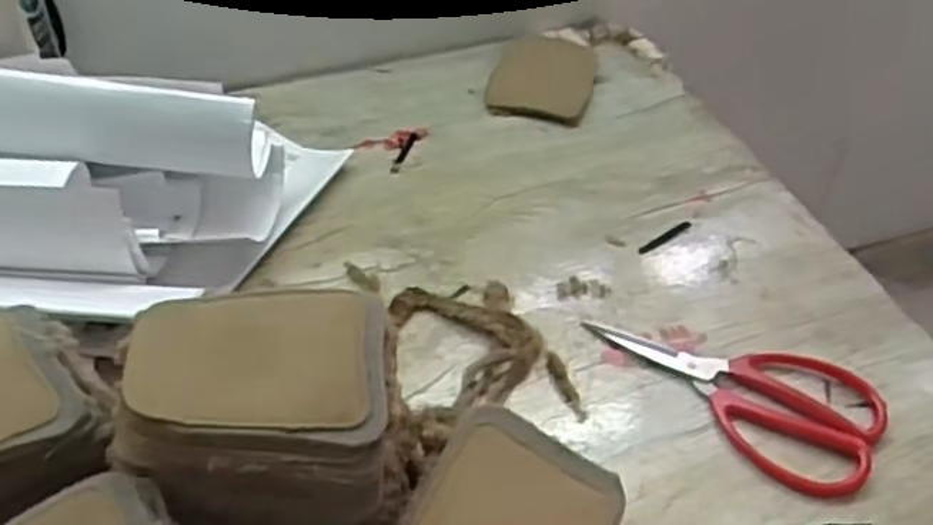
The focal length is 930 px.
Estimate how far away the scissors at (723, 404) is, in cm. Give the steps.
Edges: (581, 322), (884, 432)
Physical size parallel to the image plane ≈ 20.5 cm
Size in the image = √((884 - 581)² + (432 - 322)²) = 322 px
Distance = focal length × physical size / size in the image = 930 × 20.5 / 322 = 59.2 cm
